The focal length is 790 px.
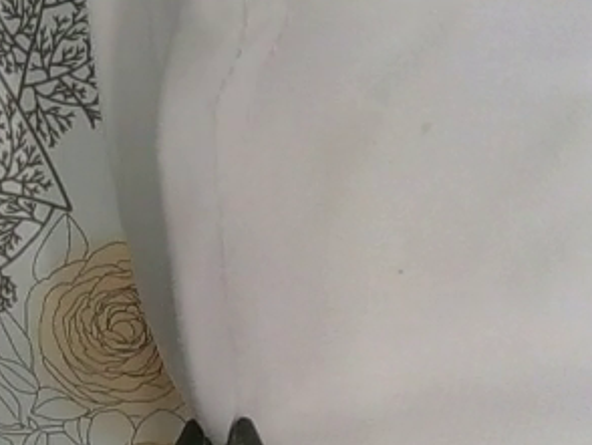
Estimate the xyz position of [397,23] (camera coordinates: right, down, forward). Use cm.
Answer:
(2.0, -3.9, 16.6)

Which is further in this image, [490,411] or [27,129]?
[490,411]

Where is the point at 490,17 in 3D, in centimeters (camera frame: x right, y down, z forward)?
(3.8, -4.0, 16.9)

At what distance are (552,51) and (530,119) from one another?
0.014 metres

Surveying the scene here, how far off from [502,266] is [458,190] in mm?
20

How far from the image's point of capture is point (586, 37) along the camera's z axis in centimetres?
17.2

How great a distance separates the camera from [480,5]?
168mm

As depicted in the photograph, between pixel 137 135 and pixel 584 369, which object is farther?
pixel 584 369

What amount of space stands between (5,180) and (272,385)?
71 mm

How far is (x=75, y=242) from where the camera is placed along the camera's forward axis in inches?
6.50

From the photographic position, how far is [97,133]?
0.533 ft

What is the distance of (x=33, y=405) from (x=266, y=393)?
0.172 ft

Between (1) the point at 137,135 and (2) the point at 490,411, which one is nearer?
(1) the point at 137,135

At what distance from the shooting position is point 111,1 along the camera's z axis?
157mm

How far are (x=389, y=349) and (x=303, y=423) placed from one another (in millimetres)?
25

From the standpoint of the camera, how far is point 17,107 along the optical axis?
0.522 feet

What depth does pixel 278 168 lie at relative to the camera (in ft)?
0.547

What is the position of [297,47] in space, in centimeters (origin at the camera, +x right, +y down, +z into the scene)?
(0.0, -3.4, 16.4)

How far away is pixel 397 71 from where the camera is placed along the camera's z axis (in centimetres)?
16.7

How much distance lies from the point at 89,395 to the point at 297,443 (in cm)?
4.8

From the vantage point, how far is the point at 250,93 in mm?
164
